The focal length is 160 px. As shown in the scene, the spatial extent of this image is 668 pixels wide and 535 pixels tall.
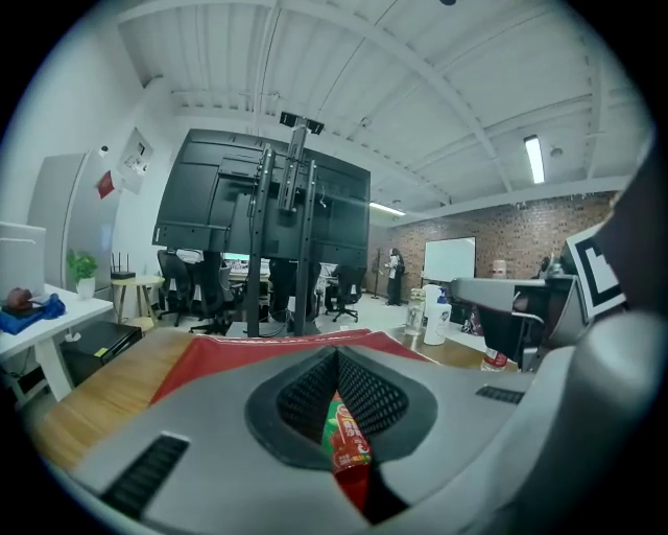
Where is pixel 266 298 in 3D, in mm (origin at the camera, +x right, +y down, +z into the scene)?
(-1236, 635, 2834)

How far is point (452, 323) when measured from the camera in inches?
112.43

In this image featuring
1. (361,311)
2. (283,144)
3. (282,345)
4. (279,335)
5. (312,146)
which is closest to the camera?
(282,345)

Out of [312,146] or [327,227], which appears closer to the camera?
[327,227]

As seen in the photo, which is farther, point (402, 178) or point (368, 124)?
point (402, 178)

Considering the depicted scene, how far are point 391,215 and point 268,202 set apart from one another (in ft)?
17.898

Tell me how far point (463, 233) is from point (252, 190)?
4.609 meters

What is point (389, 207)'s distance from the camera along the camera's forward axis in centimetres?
414.9

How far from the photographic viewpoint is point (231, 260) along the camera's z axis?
2.576m

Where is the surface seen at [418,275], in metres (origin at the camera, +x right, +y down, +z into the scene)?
(2.583, 0.313, 4.386)

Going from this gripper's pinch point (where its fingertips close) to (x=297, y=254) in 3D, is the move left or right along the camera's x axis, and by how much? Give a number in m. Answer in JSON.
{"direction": "left", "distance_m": 0.186}

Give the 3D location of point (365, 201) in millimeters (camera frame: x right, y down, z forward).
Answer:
(241, -454, 1064)

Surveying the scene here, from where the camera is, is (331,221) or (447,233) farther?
(447,233)

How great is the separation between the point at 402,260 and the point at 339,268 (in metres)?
2.774

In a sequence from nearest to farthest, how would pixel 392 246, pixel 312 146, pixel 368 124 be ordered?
1. pixel 368 124
2. pixel 312 146
3. pixel 392 246

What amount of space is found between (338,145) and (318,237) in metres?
2.211

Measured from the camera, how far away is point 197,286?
161.0 centimetres

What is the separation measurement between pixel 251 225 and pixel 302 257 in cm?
29.2

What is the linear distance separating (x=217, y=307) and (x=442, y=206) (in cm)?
564.8

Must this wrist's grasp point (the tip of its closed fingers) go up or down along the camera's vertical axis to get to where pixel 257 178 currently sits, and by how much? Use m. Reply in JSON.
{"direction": "up", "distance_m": 0.474}

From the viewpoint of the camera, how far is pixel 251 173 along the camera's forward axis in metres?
0.664

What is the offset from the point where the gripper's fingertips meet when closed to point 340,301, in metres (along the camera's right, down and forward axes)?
(0.166, 0.665, 2.932)

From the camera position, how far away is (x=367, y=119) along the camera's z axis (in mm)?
1787

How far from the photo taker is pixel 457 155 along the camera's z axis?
2060 millimetres

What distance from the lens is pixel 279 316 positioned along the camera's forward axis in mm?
1619

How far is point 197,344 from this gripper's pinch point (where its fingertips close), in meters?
0.474

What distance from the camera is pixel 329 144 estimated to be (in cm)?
223.0
